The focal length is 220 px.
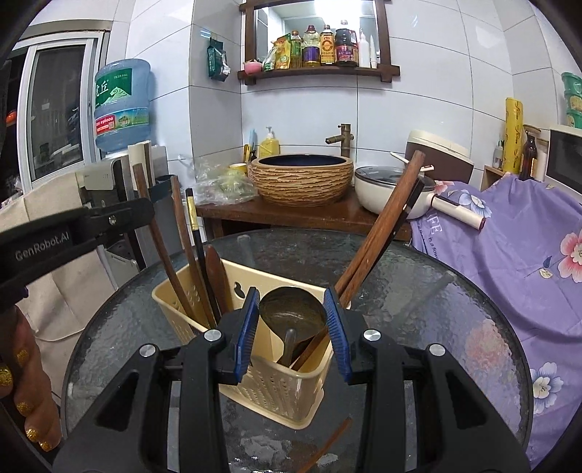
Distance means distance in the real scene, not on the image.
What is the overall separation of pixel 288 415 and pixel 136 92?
1.027 metres

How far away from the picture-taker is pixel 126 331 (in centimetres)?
27.8

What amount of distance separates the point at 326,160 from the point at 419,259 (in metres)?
0.610

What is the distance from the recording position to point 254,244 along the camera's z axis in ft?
1.811

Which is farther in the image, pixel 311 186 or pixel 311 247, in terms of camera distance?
pixel 311 186

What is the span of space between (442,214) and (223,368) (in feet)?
2.283

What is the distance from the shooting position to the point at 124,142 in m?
0.644

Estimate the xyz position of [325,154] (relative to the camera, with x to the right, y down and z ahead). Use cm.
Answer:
(16.8, -38.7, 102.7)

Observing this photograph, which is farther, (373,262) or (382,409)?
(373,262)

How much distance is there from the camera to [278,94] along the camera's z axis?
37.54 inches

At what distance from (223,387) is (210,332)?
0.628ft

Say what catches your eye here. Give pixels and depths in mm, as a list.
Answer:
- tabletop (418,291): 365 mm
- basket (276,385): 119 mm

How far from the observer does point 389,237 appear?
0.419 ft

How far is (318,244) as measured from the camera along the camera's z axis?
54.3 cm

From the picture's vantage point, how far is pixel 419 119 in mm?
809

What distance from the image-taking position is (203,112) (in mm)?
781

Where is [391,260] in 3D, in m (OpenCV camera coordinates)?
(0.226, 0.057, 0.467)

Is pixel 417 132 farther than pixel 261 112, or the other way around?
pixel 261 112
